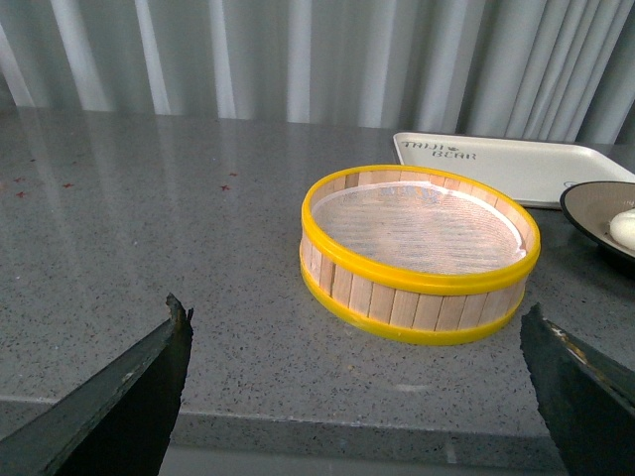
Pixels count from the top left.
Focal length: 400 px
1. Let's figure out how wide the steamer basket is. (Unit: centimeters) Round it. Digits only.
18
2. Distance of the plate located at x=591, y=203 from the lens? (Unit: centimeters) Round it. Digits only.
47
